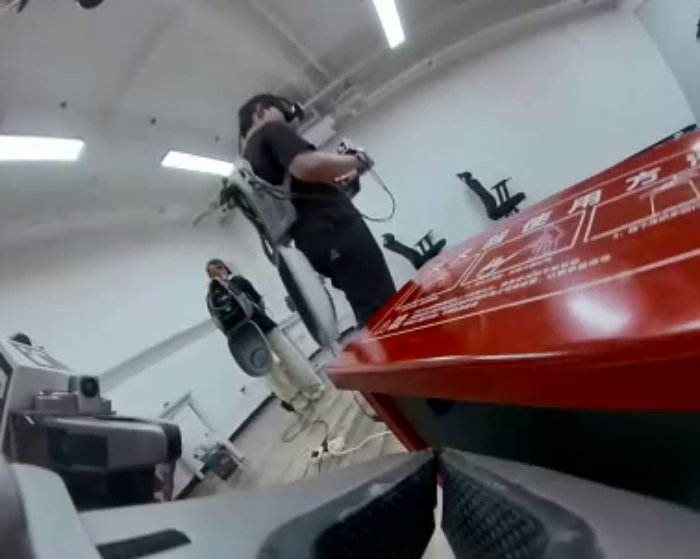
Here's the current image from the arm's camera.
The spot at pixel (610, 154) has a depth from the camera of 9.9 ft.
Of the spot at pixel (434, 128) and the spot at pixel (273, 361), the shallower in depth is the spot at pixel (273, 361).
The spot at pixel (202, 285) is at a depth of 14.1 ft.
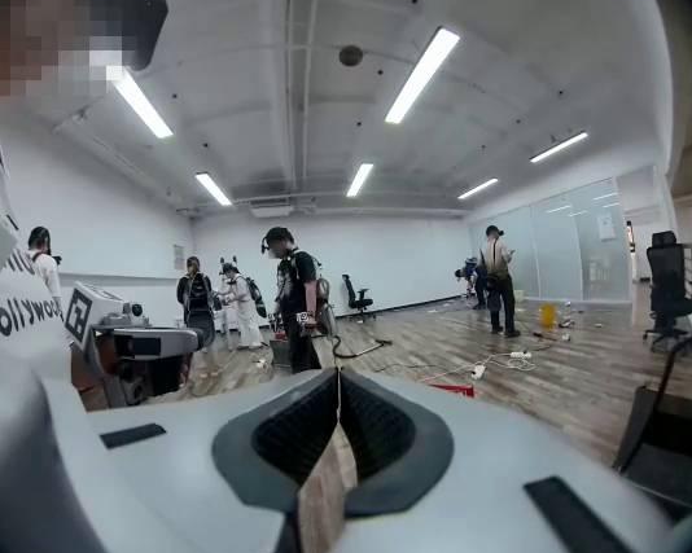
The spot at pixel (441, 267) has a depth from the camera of 18.6 ft.
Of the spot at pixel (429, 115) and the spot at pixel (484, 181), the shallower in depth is the spot at pixel (429, 115).
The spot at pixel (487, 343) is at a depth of 7.2 ft.
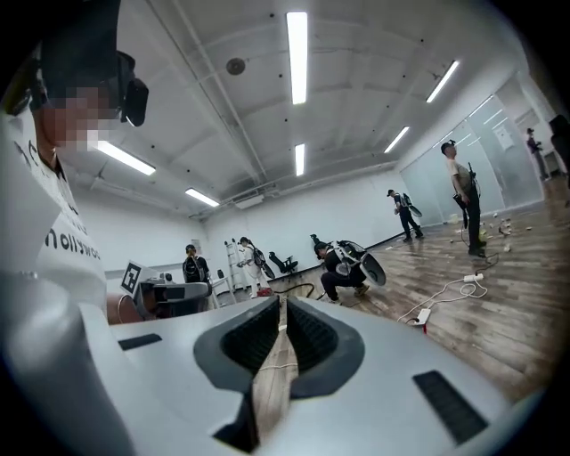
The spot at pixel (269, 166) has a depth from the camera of 13.1 ft.
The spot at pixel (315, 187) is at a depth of 15.2 ft.
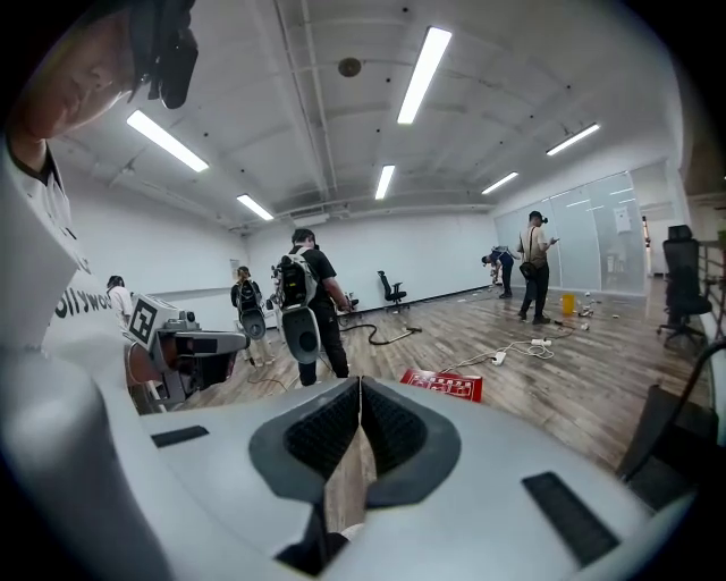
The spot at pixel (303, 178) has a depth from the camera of 10.6 ft.
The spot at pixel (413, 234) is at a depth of 15.9 ft.
